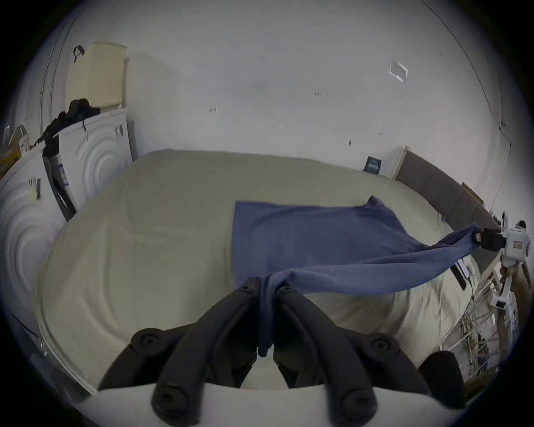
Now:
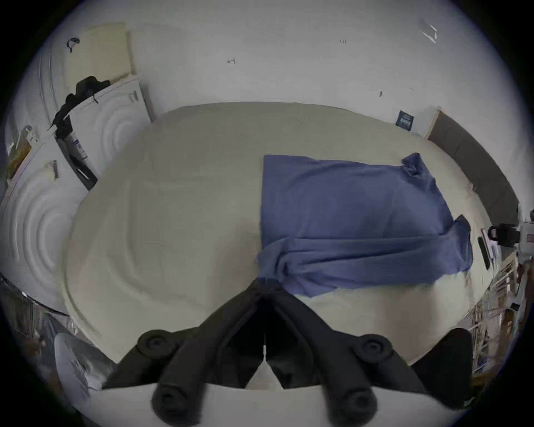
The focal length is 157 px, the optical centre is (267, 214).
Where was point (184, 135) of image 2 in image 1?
[160, 184]
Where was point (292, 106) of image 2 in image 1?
[265, 159]
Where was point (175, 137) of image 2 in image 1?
[152, 184]
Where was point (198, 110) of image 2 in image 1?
[176, 156]
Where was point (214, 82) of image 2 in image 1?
[194, 128]
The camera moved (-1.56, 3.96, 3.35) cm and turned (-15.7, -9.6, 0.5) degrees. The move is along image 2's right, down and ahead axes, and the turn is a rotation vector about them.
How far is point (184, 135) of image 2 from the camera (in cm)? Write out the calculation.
Match in image 1: (160, 184)
Lens distortion: too large to triangulate
Depth ≈ 48.4 cm
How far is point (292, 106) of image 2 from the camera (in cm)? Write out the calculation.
Match in image 1: (265, 159)
Lens distortion: too large to triangulate
Depth ≈ 72.3 cm
